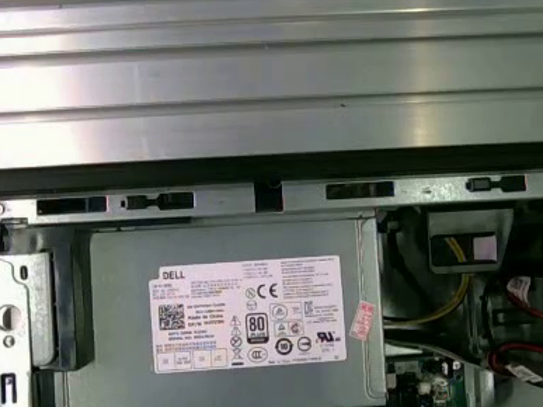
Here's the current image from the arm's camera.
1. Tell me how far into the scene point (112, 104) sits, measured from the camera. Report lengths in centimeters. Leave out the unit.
38.6
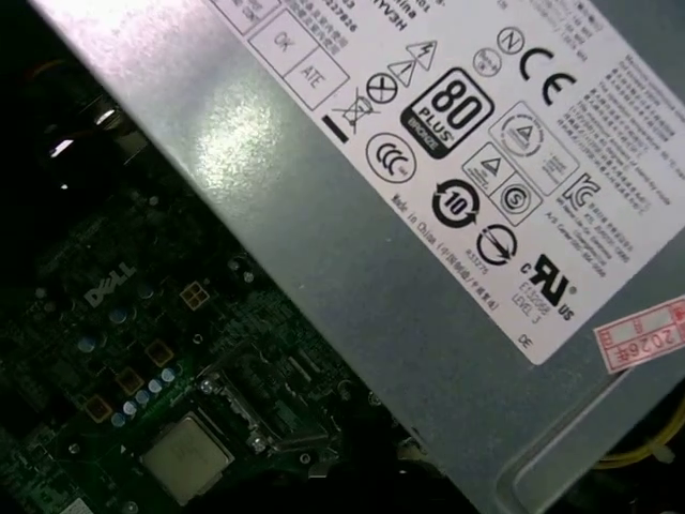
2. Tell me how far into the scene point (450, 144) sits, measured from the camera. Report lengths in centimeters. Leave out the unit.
6.0
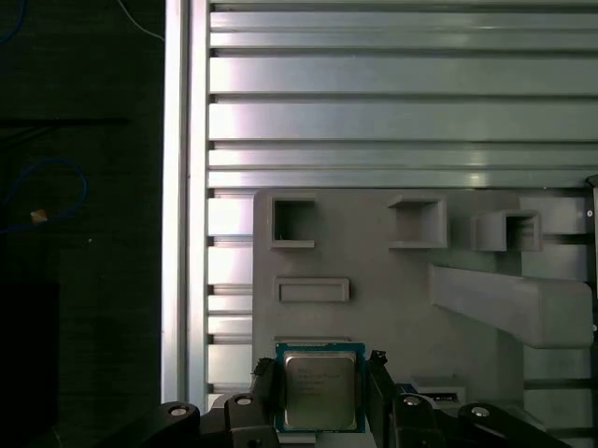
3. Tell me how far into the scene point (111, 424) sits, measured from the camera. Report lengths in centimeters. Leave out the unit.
114.0
